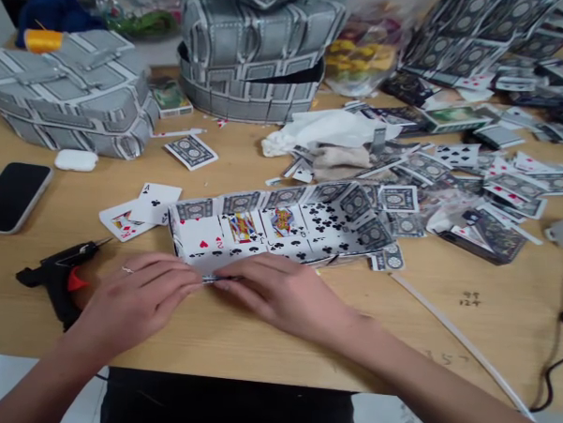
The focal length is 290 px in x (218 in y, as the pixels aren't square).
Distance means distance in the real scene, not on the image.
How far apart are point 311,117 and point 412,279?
1.174 feet

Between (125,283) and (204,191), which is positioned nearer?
(125,283)

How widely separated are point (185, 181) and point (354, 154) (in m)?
0.244

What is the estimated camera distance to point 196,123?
532mm

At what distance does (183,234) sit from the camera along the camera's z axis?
1.269ft

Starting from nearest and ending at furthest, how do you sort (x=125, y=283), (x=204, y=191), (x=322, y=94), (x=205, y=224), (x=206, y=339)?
(x=125, y=283)
(x=206, y=339)
(x=205, y=224)
(x=204, y=191)
(x=322, y=94)

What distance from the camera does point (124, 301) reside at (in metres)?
0.213

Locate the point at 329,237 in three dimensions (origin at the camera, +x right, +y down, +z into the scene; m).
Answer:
(0.061, 0.049, 0.430)

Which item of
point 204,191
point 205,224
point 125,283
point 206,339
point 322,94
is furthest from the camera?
point 322,94

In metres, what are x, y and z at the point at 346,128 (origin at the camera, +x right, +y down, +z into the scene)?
(0.091, -0.163, 0.528)

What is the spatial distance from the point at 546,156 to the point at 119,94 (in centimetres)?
70.2

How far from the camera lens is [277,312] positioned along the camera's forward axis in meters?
0.259

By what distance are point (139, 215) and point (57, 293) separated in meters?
0.171

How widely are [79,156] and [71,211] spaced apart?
0.119m

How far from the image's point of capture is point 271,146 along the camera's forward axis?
0.493 meters

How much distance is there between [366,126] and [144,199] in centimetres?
36.6

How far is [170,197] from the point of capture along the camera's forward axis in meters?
0.415

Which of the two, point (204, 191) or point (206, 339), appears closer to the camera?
point (206, 339)

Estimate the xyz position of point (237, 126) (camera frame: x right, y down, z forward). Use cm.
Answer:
(-8.1, -19.0, 53.9)

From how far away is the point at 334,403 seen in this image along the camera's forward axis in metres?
0.387

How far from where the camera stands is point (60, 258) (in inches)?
11.80

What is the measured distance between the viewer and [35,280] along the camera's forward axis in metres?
0.280

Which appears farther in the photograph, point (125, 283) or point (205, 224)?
point (205, 224)
